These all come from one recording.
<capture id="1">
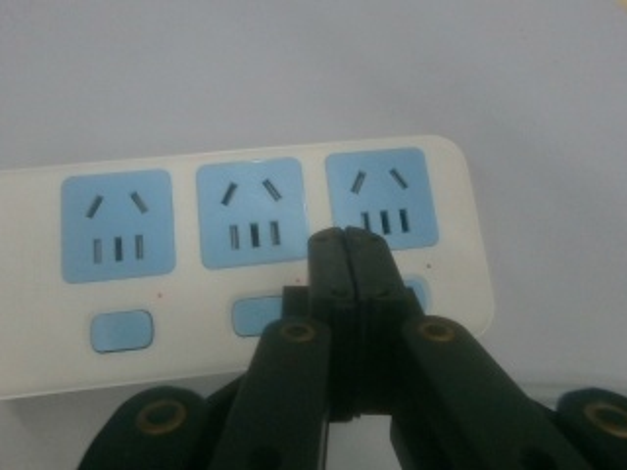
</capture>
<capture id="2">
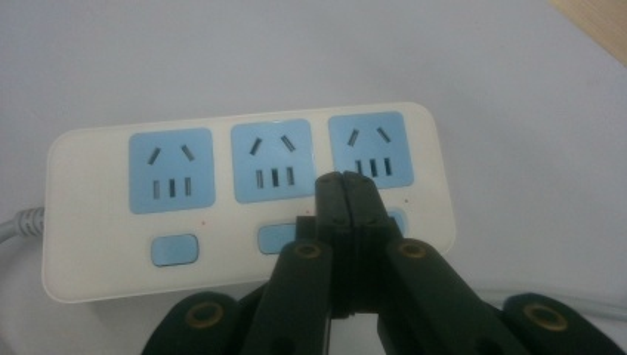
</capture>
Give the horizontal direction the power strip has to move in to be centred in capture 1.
Right

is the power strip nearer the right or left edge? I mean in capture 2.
Left

